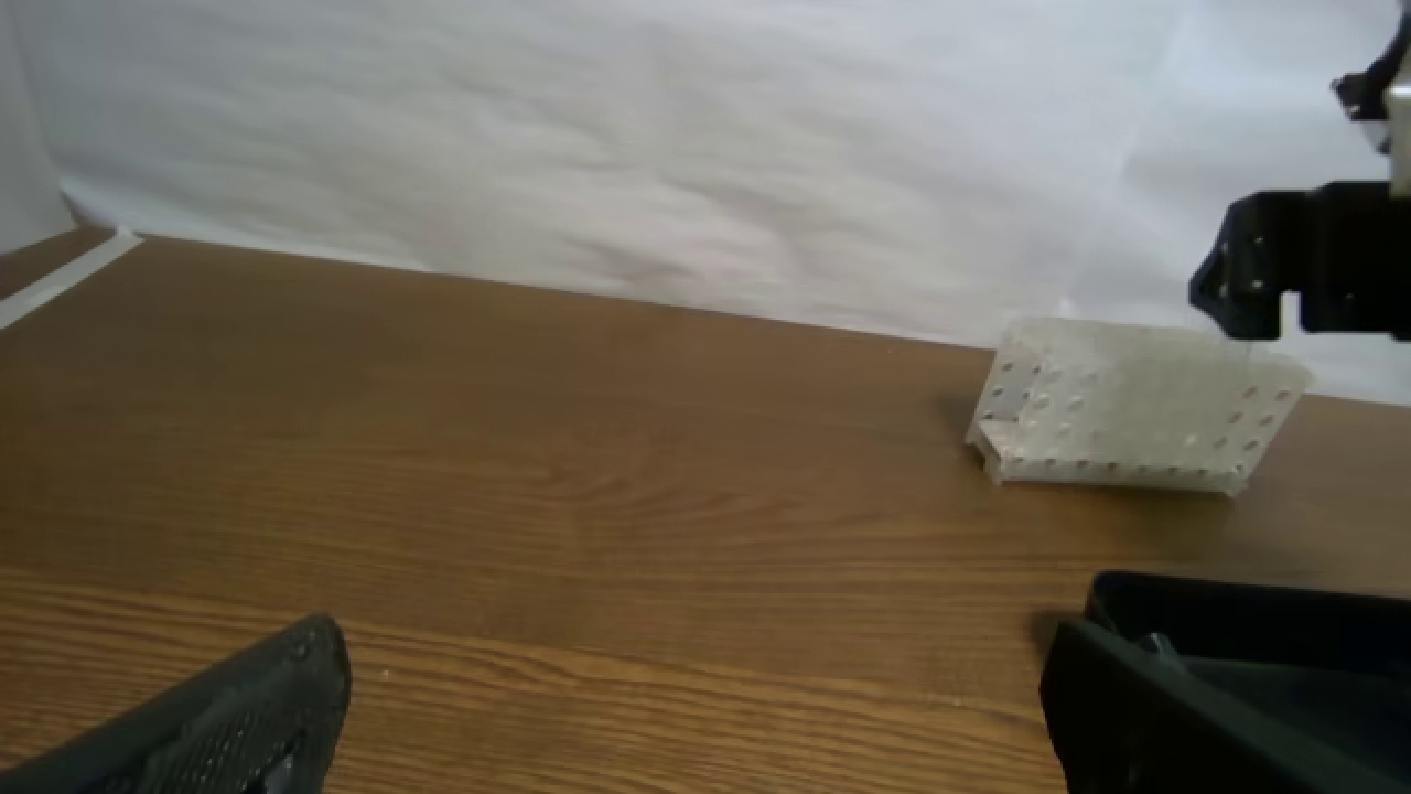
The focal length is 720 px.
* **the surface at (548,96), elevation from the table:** 16 cm
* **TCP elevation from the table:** 18 cm
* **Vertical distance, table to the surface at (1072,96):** 21 cm
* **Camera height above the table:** 25 cm
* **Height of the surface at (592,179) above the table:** 10 cm
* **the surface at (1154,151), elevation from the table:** 18 cm
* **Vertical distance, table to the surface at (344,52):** 18 cm
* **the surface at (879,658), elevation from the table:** 0 cm
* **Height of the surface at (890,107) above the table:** 19 cm
